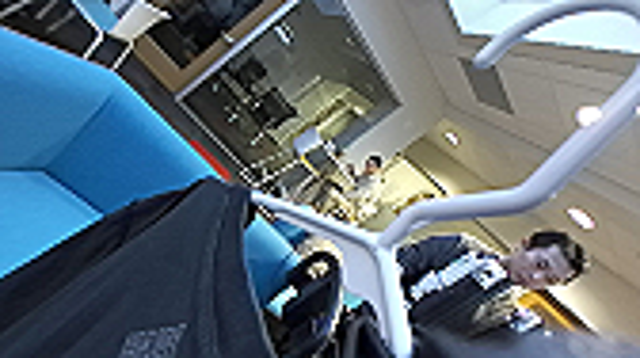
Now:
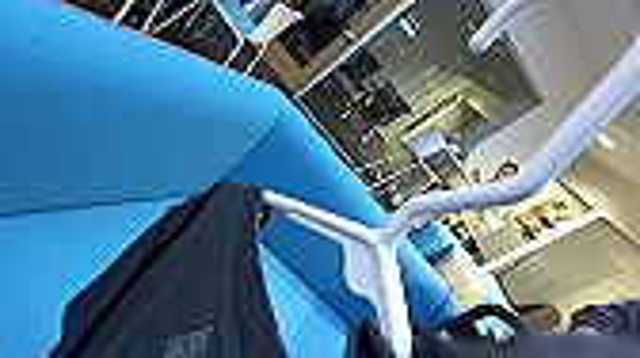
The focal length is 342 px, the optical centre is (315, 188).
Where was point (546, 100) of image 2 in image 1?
[405, 104]
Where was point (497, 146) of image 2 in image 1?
[366, 144]
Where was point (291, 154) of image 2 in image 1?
[133, 141]
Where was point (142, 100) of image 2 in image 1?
out of view
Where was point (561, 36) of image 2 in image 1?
[410, 49]
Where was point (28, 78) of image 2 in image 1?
out of view
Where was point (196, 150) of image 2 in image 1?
[19, 135]
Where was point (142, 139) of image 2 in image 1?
out of view
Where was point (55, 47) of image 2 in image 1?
out of view
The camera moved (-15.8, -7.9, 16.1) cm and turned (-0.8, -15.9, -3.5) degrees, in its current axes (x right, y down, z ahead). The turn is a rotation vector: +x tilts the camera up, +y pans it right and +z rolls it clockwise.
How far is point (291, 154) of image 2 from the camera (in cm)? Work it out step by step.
Match in image 1: (133, 141)
Lens distortion: small
With the camera's turn undone = (133, 141) rotated by (0.8, 15.9, 3.5) degrees = (244, 134)
Parallax in x = 244 - 291 = -47 px
Pixels from centre = 244 - 315 = -71 px
Depth = (focal length * move right - pixels from centre * move ahead) / parallax = (342 * (-15.8) - (-71) * 16.1) / (-47) = (-5403.6 - (-1143.1)) / (-47) = -4260.5 / (-47) = 90.6 cm
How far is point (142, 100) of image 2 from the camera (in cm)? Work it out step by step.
Match in image 1: out of view, so can't triangulate
Estimated depth ≈ 53.3 cm
